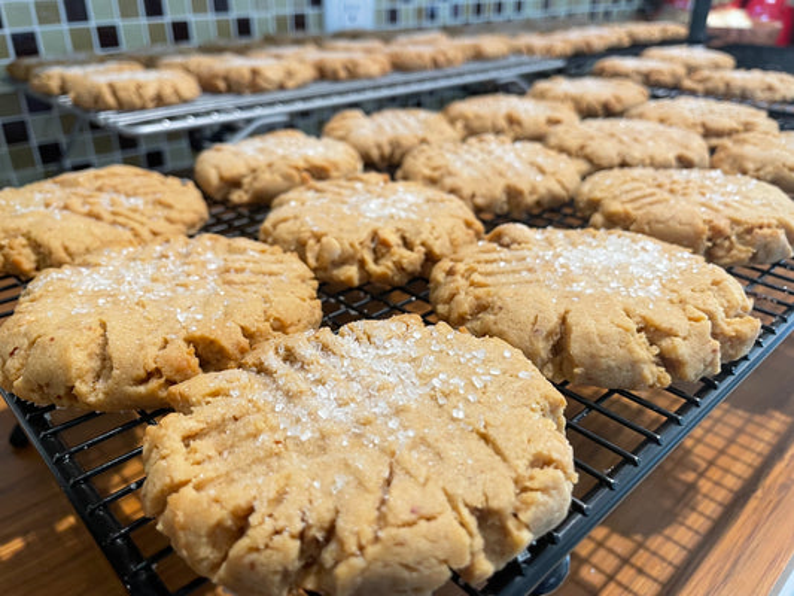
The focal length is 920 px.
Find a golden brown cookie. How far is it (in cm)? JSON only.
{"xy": [598, 304], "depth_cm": 20.2}
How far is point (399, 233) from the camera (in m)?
0.237
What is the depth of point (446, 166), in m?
0.280
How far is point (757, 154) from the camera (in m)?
0.287
